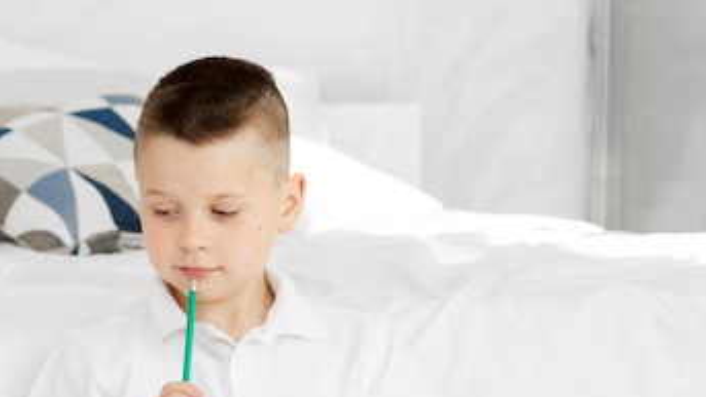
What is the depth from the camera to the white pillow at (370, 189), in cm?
413.1
